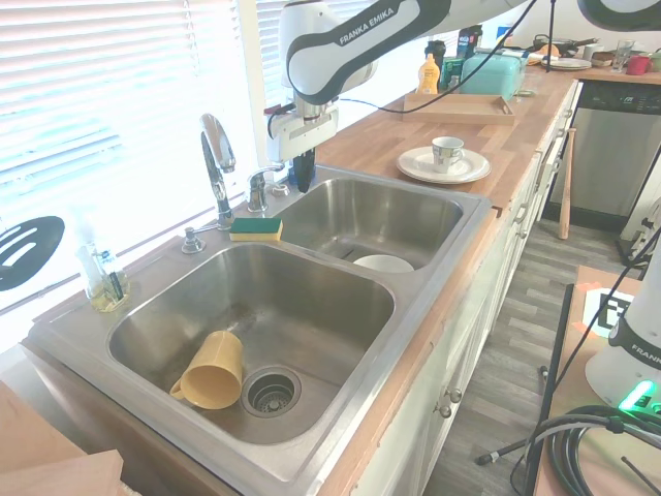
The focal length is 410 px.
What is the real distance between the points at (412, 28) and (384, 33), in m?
0.037
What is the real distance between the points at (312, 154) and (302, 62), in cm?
26.0
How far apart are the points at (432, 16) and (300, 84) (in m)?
0.203
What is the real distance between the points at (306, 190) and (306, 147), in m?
0.103
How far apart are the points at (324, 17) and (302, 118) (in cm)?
17.0
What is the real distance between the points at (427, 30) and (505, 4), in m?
0.099
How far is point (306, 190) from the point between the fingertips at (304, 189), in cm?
1.4
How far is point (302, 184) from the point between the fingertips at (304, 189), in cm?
2.0
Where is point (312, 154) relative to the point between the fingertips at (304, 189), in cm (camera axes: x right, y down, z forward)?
2.0, -6.6, -4.2
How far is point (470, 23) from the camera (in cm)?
53.7
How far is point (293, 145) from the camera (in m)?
0.758
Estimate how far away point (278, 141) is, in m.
0.721
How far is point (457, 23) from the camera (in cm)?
52.7
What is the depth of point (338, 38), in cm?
55.6
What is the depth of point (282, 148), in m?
0.732
